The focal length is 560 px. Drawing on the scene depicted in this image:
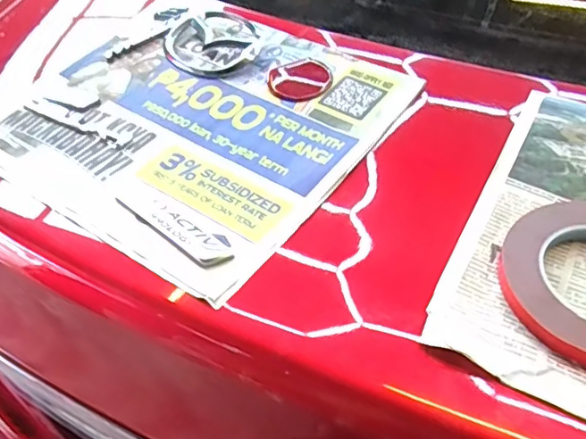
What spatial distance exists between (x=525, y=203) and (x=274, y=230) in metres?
0.182

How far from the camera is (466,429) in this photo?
297 mm

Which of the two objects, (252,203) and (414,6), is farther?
(414,6)

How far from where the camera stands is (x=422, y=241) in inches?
15.09

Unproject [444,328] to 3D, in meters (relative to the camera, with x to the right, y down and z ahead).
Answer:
(0.090, 0.065, 0.335)

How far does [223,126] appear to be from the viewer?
1.586ft

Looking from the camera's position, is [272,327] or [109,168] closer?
[272,327]

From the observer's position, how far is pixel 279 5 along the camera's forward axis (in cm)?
62.0

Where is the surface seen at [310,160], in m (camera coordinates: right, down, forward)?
(0.014, -0.047, 0.448)

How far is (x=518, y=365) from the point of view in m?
0.317

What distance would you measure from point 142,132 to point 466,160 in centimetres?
26.9

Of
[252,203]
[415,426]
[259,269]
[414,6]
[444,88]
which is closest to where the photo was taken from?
[415,426]

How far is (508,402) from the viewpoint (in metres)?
0.305

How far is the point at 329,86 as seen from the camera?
1.678ft

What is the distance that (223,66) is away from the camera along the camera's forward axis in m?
0.544

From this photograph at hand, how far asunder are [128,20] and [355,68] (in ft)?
0.845

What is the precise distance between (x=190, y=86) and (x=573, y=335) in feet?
1.234

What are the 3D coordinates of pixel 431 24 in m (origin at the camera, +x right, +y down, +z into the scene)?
(0.138, -0.194, 0.562)

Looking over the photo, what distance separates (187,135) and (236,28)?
0.159 m

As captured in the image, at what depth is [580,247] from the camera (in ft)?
1.251

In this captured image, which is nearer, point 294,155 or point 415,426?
point 415,426

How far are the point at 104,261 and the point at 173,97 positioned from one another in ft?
0.634

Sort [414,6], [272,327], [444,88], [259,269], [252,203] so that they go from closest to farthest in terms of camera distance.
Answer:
[272,327] → [259,269] → [252,203] → [444,88] → [414,6]
